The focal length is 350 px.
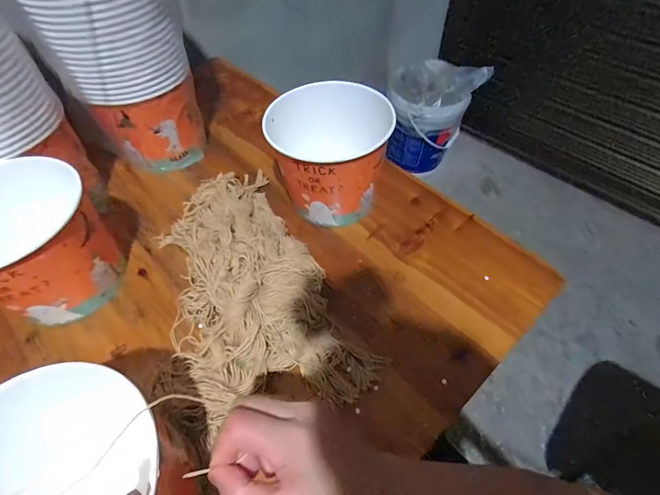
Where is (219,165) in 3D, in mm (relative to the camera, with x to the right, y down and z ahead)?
(-185, -138, 596)

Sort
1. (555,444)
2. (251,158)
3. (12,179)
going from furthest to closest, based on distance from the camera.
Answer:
1. (555,444)
2. (251,158)
3. (12,179)

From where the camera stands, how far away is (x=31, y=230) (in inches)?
16.40

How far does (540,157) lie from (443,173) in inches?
15.88

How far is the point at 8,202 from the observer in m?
0.398

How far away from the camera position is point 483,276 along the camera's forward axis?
444 millimetres

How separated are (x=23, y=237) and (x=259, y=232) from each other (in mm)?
267

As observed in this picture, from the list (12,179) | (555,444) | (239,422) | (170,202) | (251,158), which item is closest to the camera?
(239,422)

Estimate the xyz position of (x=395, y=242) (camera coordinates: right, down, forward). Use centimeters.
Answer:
(9.1, -0.7, 48.6)

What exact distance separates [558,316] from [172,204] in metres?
1.125

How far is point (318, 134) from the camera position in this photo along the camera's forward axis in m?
0.456

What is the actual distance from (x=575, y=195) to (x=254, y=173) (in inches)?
47.14

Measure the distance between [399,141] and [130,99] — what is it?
107.3cm

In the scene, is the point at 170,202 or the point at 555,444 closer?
the point at 170,202

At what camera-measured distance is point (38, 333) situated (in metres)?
0.429

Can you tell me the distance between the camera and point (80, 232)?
38.6cm

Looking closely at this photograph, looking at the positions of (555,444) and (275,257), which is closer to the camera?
(275,257)

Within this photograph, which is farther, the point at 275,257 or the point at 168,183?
the point at 168,183

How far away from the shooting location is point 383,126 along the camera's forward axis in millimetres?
430

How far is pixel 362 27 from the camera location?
121.7cm

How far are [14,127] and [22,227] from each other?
11.7 cm

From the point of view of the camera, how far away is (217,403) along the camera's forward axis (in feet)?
1.139

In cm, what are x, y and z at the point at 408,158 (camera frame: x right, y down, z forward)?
(32.2, -36.1, 142.6)
